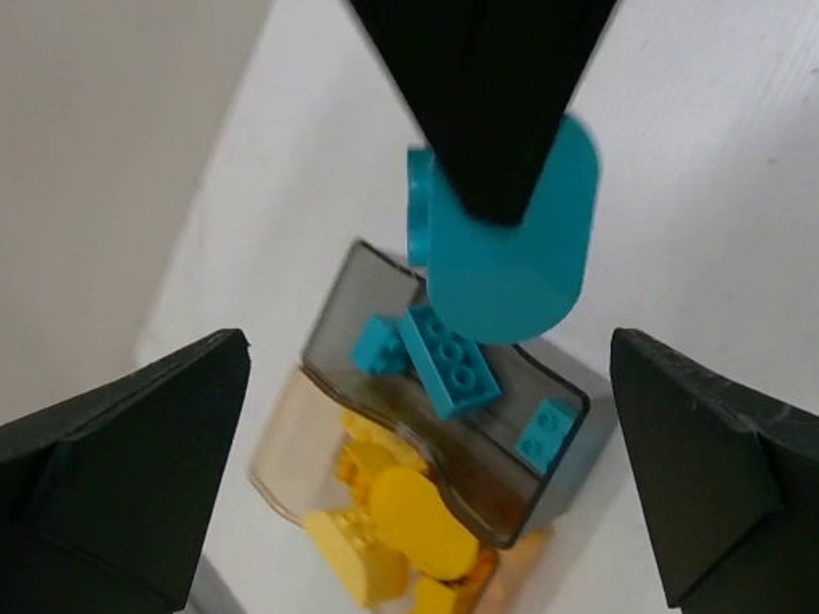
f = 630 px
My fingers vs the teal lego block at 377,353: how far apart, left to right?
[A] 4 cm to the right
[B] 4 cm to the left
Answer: [B] 4 cm to the left
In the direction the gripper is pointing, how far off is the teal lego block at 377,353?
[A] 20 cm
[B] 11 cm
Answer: [B] 11 cm
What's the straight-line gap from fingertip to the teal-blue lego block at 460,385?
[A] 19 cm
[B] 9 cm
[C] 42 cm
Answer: [A] 19 cm
